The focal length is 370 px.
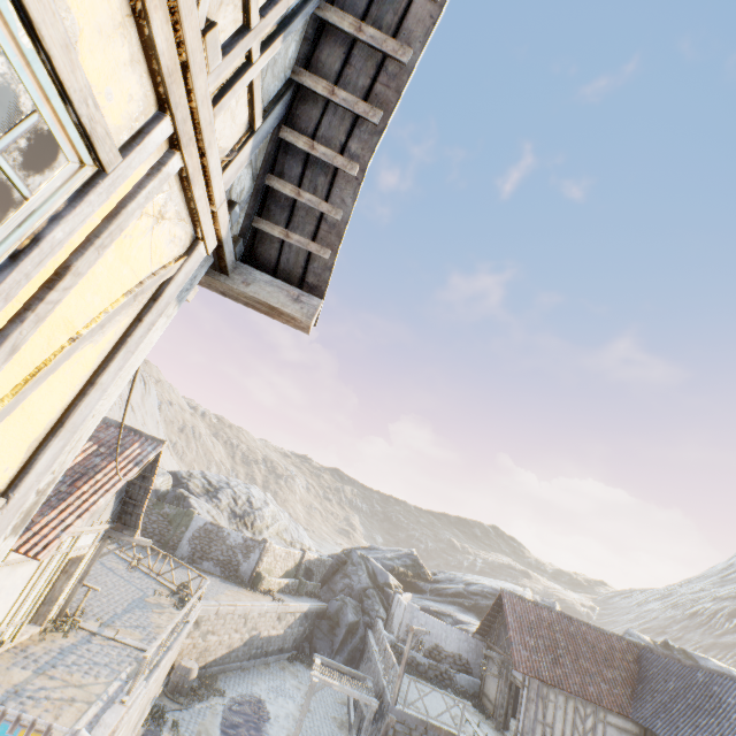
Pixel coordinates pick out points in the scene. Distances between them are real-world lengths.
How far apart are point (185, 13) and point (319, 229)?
171 cm

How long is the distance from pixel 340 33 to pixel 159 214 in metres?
1.97

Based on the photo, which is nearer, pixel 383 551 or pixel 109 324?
pixel 109 324

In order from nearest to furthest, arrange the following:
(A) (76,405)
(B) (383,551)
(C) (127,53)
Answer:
(C) (127,53)
(A) (76,405)
(B) (383,551)

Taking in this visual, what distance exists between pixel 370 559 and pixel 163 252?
37.7 m

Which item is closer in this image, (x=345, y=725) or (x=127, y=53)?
(x=127, y=53)

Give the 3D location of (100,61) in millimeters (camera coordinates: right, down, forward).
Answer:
(-967, -1109, 1331)

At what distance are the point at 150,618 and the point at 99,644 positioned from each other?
3.65 meters

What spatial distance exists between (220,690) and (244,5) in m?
25.0

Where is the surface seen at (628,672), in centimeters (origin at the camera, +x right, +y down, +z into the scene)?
(1321, 1542, 1866)

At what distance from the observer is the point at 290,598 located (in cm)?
2795

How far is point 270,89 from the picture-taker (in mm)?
2539

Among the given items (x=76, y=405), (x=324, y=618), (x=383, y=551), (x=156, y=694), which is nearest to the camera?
(x=76, y=405)

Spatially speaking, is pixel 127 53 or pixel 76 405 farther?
pixel 76 405

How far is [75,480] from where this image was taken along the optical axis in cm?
920

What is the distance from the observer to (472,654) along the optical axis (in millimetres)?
22391

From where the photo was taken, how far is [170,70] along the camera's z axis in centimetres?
158

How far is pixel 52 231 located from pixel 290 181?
1996 mm

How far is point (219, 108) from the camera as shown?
1980mm

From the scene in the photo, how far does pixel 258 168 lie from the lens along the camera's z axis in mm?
2893

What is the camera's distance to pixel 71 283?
5.19 feet

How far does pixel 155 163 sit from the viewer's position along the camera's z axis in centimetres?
182

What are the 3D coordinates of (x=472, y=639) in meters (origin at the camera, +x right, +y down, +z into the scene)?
(6.43, 16.80, 22.73)
